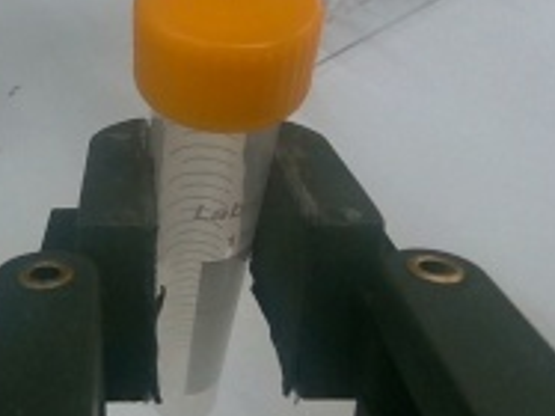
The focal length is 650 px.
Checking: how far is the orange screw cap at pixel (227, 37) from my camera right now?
It's roughly 59 mm from the lens.
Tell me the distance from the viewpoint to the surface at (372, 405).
The camera is 81 mm from the surface at (372, 405).
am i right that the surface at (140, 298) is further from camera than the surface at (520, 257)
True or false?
false
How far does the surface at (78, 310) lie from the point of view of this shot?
That's 64 mm.
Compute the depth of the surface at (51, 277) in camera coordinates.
It's roughly 68 mm from the lens.
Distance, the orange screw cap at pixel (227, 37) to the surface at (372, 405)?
I get 47 mm.
